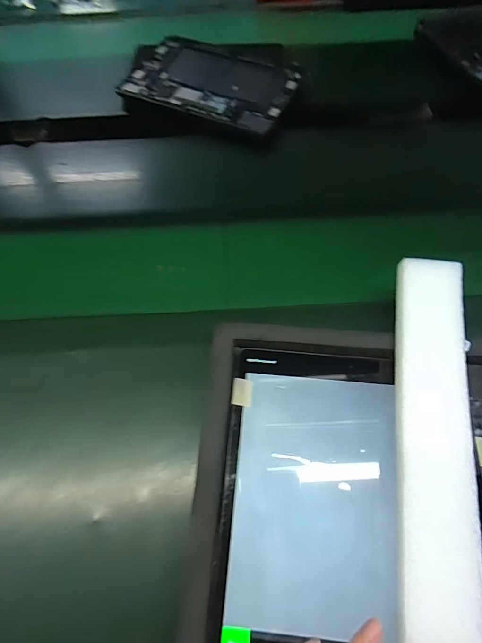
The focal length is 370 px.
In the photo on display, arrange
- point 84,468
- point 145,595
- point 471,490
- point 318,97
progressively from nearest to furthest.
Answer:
point 471,490 → point 145,595 → point 84,468 → point 318,97

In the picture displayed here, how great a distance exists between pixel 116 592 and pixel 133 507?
0.062 m

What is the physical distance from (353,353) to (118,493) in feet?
0.817

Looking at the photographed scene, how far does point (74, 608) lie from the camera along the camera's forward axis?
0.963ft

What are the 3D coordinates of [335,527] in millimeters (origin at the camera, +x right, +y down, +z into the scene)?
(76, 166, 295)

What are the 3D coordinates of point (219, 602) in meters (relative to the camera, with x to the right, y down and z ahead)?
(-0.016, 0.208, 0.272)

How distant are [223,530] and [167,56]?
2.206ft

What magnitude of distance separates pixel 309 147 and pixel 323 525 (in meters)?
0.603

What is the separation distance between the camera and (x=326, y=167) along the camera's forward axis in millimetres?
666

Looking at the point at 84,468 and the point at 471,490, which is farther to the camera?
the point at 84,468

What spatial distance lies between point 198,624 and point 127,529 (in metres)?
0.096

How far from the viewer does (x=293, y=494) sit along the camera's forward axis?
30.9 centimetres

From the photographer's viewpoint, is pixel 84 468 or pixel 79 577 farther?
pixel 84 468

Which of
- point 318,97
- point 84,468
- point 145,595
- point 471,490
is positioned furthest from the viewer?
point 318,97

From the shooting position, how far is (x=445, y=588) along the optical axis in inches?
9.60

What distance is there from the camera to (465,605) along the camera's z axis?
23.9 cm

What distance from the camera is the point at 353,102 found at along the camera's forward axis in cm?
61.5

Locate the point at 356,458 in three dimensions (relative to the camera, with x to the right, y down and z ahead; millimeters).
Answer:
(99, 117, 313)

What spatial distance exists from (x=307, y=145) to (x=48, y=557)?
68.3cm

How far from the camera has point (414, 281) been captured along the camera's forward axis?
1.107 ft

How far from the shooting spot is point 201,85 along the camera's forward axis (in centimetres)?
56.1

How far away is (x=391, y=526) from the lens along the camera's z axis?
0.939 ft

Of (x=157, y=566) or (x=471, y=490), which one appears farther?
(x=157, y=566)
